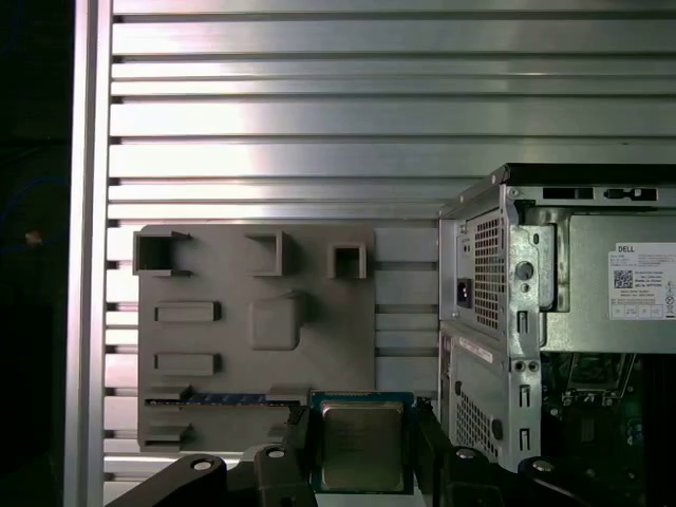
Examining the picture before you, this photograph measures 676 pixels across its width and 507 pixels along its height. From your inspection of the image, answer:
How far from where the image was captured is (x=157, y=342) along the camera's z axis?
1.258 feet

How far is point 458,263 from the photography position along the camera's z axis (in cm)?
36.6

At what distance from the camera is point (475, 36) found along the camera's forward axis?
39.3 cm

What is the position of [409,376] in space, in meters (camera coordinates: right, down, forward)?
(0.065, 0.109, 0.384)

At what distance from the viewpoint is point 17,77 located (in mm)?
1259

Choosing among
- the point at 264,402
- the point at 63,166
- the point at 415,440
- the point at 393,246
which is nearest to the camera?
the point at 415,440

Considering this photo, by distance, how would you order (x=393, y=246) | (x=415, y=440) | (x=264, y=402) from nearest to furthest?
(x=415, y=440) < (x=264, y=402) < (x=393, y=246)

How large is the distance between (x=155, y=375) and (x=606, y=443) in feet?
1.34

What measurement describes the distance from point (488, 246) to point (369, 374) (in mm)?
165

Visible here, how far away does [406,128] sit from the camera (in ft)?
1.29

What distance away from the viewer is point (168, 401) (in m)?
0.36

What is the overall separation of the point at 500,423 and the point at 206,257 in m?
0.28

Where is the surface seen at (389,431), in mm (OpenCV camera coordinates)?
(18, 61, 146)

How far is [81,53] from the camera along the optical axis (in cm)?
40.2

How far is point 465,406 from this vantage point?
292mm

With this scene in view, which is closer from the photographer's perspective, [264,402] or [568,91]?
[264,402]

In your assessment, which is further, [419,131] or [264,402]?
[419,131]

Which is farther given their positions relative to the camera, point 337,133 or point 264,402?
point 337,133

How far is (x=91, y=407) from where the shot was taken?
39.0 cm

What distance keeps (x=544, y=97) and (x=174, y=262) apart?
0.38 meters

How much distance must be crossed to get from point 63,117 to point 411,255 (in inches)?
51.80

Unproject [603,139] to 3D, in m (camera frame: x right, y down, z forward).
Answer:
(0.249, -0.112, 0.389)

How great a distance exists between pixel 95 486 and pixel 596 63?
618 millimetres
